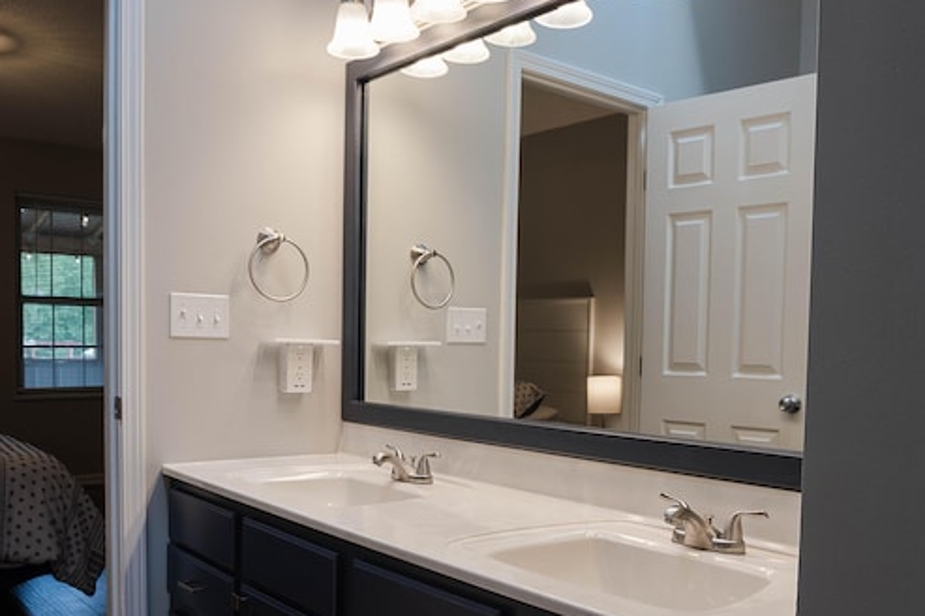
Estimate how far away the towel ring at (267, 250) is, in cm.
240.4
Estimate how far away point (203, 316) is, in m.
2.31
